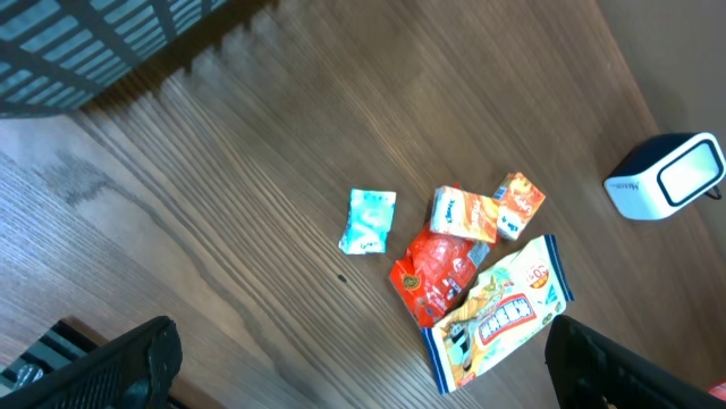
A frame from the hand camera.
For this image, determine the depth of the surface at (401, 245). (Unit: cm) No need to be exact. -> 45
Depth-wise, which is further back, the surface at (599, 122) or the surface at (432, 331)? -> surface at (599, 122)
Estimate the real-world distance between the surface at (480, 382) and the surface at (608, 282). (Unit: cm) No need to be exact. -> 27
